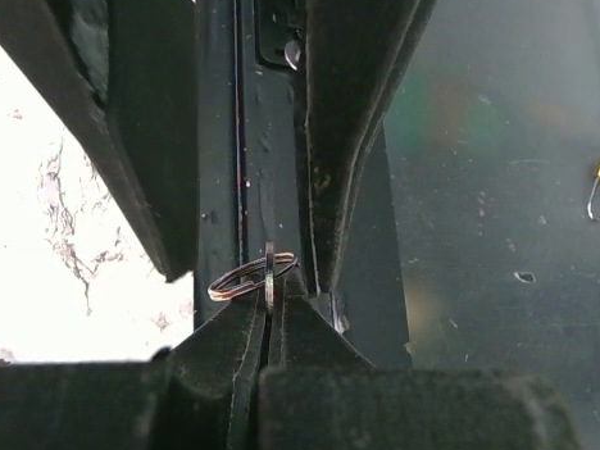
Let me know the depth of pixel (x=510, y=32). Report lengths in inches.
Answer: Looks like 21 in.
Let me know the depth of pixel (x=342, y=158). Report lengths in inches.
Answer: Looks like 3 in.
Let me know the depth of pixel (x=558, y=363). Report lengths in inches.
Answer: Looks like 17 in.
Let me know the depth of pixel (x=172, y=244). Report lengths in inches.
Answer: Looks like 4 in.
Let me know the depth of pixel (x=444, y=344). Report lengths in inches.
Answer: Looks like 15 in.
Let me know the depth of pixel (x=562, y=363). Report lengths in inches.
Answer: Looks like 17 in.
